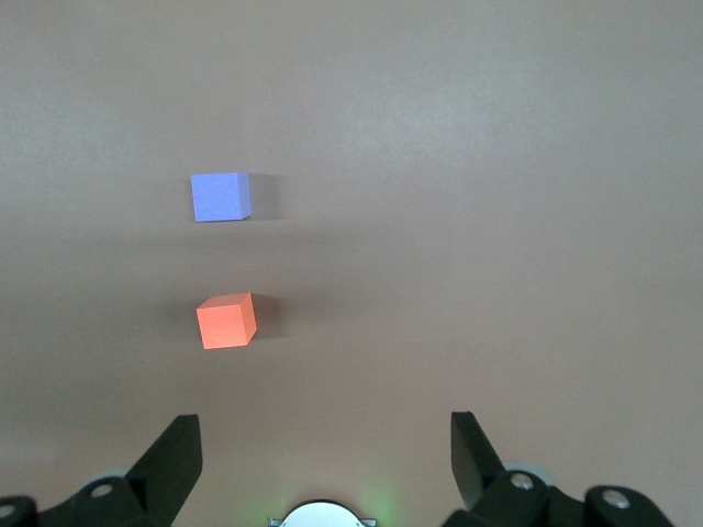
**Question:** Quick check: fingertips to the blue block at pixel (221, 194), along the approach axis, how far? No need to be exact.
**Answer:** I'd say 40 centimeters.

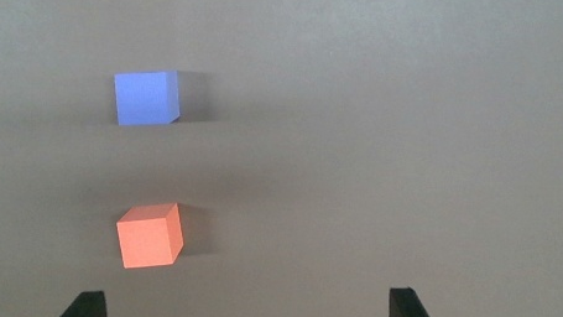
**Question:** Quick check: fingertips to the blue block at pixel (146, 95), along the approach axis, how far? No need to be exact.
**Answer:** I'd say 40 centimeters.

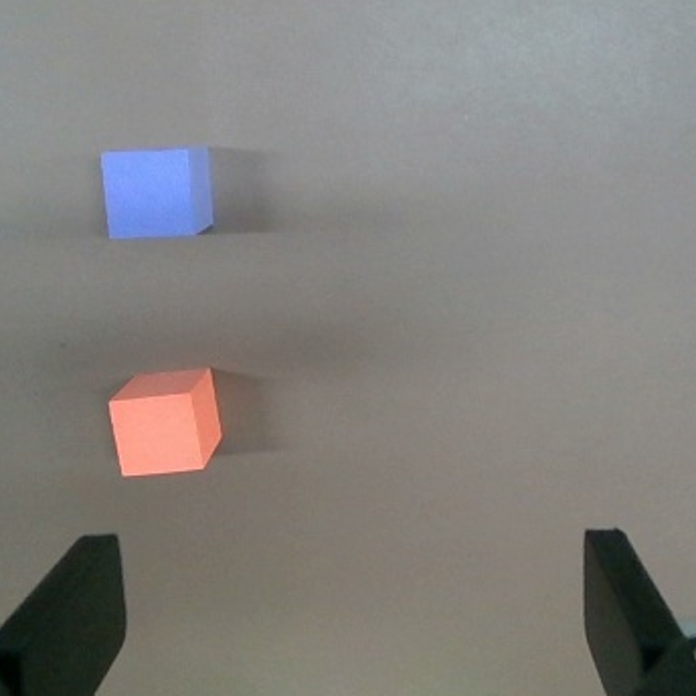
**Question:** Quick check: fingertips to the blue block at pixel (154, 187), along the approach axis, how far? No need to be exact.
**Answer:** I'd say 39 centimeters.

